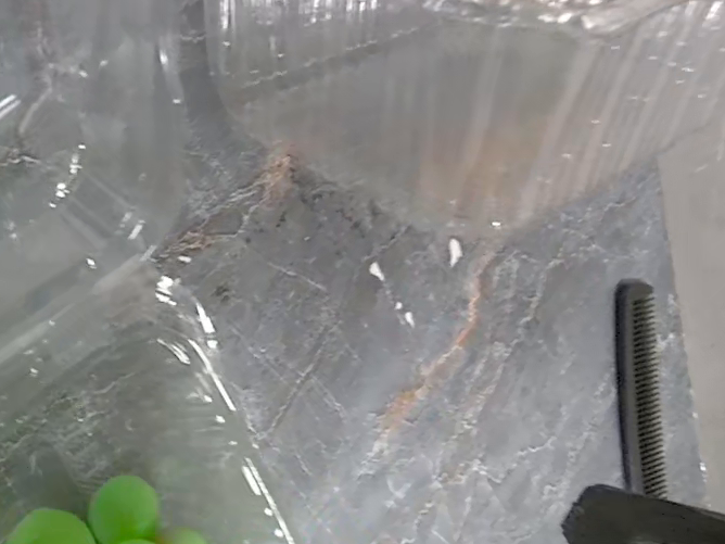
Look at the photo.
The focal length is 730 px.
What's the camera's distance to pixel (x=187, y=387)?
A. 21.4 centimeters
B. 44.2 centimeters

A

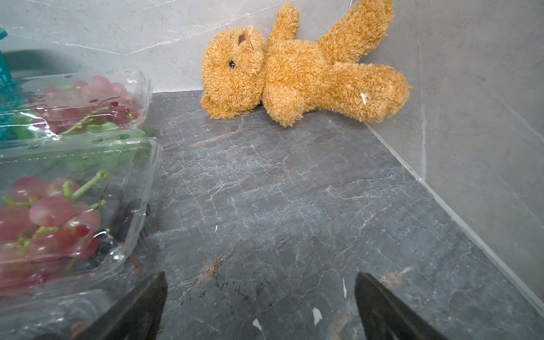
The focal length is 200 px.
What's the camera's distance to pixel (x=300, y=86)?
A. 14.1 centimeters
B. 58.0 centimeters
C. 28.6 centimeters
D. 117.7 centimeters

C

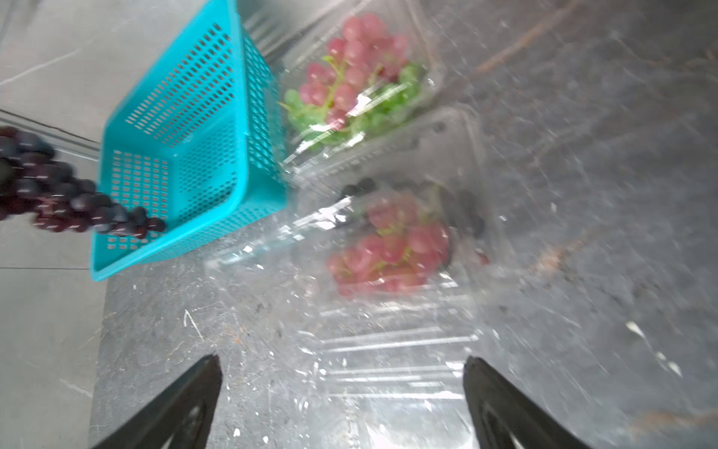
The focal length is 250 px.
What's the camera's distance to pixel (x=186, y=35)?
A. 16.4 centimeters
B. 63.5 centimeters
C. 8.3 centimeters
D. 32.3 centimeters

D

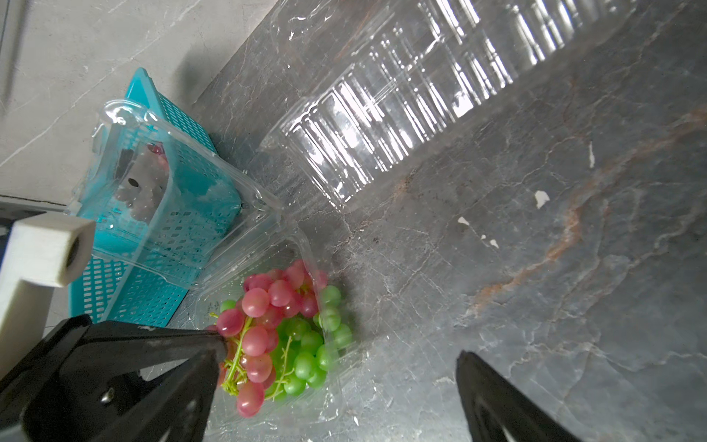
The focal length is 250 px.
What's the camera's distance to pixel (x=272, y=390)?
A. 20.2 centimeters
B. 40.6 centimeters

A

